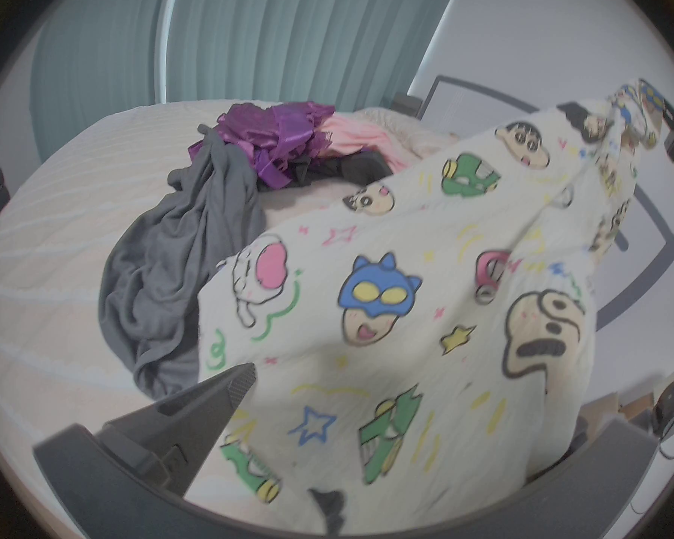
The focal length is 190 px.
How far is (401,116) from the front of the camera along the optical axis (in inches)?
32.51

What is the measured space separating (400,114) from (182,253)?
1245 millimetres

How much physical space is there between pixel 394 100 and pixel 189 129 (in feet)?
4.62

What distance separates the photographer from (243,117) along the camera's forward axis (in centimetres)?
21.2

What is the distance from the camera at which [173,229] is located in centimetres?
12.0

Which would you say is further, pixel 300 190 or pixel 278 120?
pixel 300 190

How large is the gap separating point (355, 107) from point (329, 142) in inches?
57.57

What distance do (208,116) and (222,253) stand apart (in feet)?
2.29

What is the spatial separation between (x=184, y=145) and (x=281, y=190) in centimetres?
29.9

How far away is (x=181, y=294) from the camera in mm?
107

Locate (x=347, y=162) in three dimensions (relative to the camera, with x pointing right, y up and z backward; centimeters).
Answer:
(1.6, 17.9, -30.0)

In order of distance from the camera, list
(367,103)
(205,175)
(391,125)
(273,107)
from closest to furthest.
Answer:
(205,175), (273,107), (391,125), (367,103)

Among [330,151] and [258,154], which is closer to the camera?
[258,154]

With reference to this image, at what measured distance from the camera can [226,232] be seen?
0.423 feet

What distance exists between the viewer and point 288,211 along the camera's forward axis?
25.2 centimetres

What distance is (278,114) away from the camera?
0.21 metres

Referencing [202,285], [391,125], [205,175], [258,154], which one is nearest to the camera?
[202,285]

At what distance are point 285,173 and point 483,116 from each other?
1.05m

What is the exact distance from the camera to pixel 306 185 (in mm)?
303

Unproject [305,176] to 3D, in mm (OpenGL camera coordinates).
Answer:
(-50, 147, -288)

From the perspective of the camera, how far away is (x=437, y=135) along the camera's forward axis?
64.4 cm

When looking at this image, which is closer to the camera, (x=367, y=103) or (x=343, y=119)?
(x=343, y=119)

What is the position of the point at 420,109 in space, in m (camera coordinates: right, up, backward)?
(0.542, 1.061, -0.993)
